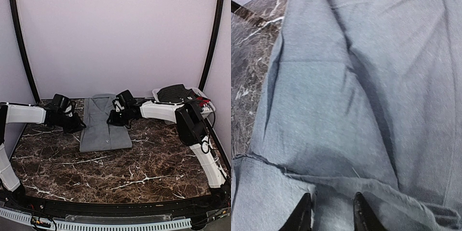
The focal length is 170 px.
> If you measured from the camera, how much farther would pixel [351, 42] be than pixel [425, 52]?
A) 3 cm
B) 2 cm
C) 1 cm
A
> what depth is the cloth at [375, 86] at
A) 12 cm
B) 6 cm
A
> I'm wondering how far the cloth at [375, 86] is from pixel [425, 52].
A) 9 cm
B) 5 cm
B
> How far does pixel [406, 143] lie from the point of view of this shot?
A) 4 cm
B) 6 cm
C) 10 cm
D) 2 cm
C
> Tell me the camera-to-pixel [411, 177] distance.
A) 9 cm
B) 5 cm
A
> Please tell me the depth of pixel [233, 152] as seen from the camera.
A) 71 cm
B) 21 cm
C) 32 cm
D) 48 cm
B
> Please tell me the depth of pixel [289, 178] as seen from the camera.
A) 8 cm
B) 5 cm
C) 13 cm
C
